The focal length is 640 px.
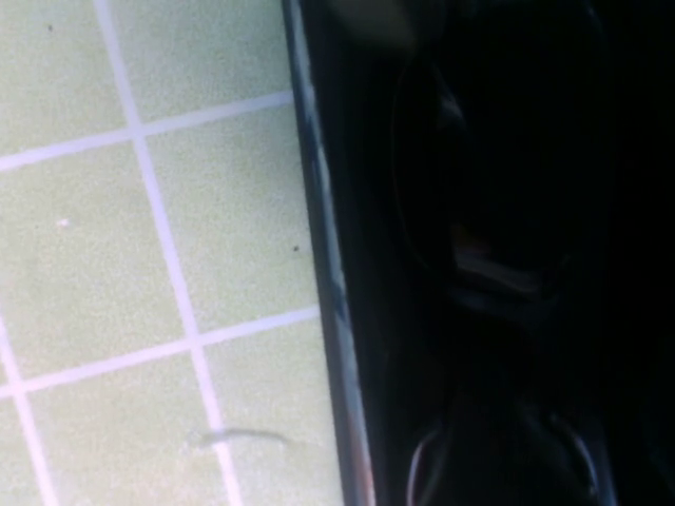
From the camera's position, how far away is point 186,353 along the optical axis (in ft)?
0.486

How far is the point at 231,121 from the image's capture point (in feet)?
0.476

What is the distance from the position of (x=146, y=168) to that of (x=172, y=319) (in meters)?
0.035

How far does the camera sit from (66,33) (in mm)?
141

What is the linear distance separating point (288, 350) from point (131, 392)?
3.7 centimetres

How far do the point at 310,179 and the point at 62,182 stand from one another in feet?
0.180

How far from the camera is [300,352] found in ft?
0.491

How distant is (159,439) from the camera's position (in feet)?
0.489

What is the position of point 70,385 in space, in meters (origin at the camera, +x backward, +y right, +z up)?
(-0.147, -0.060, -0.027)

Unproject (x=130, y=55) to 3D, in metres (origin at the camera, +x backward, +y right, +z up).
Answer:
(-0.142, -0.045, 0.047)

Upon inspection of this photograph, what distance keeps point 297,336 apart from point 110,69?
0.073 meters

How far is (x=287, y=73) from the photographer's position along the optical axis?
145 millimetres

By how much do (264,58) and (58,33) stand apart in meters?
0.045

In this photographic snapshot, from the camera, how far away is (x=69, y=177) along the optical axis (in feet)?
0.470

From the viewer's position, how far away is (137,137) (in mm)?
144

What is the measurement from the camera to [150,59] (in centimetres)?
14.3

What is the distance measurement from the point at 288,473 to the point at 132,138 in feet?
0.279

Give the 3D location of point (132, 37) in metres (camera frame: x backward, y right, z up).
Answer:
(-0.142, -0.045, 0.051)
